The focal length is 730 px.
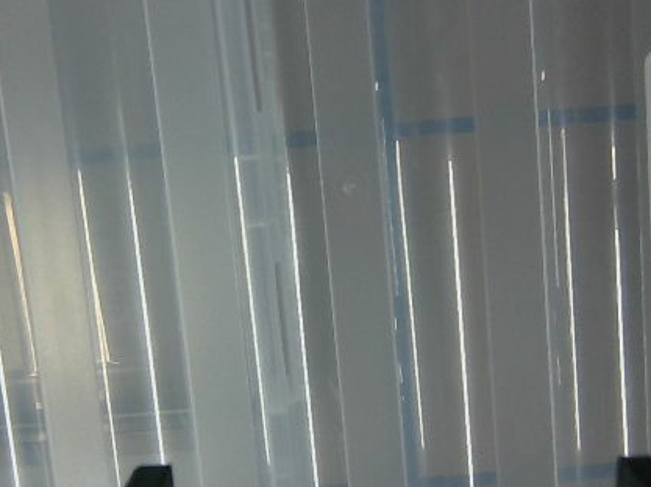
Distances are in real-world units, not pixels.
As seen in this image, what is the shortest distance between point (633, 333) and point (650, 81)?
0.163 metres

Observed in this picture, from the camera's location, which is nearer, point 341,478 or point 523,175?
point 523,175

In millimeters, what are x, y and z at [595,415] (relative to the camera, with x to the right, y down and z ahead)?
(181, 116, 488)

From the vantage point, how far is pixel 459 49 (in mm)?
448

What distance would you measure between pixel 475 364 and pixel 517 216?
0.102 meters

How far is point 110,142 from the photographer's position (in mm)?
441

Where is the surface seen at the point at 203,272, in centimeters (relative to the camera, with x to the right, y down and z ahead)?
(-7.5, 1.8, 45.1)

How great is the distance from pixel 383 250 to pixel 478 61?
0.134 metres

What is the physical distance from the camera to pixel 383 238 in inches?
18.48

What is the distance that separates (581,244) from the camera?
18.45 inches

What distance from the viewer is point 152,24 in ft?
1.415

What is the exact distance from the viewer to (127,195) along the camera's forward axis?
44.5 centimetres

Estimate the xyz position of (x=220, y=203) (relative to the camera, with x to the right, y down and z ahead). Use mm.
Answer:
(-64, -25, 447)

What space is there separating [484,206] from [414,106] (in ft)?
0.258

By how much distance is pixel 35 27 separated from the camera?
0.434 metres

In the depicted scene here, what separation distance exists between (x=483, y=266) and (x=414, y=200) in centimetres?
6.3

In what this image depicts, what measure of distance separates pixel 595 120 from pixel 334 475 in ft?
0.947

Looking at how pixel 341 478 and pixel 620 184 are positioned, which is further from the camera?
pixel 341 478

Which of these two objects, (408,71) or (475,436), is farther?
(475,436)

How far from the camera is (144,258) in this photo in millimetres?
448

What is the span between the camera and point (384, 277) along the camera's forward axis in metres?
0.474
